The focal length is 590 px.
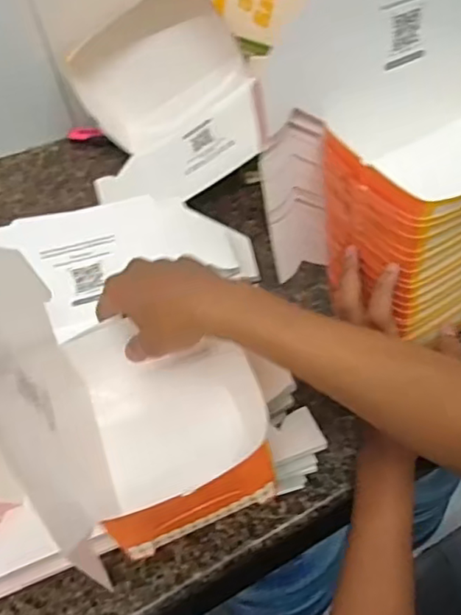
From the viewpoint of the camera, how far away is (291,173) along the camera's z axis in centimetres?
49.4

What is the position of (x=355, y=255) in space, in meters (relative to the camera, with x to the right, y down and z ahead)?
(0.107, -0.042, 0.488)

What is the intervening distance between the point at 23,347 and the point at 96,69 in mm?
429

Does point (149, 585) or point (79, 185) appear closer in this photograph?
point (149, 585)

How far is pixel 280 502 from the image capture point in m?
0.504

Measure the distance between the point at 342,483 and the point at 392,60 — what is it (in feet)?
1.177

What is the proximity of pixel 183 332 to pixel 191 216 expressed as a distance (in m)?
0.223

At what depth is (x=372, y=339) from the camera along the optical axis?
1.277 feet

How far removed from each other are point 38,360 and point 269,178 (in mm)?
220

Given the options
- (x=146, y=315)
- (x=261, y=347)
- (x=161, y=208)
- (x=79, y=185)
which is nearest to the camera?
(x=261, y=347)

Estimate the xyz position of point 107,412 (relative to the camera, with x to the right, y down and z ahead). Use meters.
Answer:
(-0.111, 0.104, 0.604)

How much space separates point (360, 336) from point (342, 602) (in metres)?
0.199

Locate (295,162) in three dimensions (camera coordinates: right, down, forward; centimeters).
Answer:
(5.7, -11.6, 48.9)

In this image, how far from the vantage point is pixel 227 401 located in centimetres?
58.0

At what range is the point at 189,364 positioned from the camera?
58.3cm

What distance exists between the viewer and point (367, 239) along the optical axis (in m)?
0.469

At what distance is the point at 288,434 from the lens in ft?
1.587

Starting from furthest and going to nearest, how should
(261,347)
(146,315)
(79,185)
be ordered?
1. (79,185)
2. (146,315)
3. (261,347)

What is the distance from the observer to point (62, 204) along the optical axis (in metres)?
0.770

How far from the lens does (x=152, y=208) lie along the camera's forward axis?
2.143ft

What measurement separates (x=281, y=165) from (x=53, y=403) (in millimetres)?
247
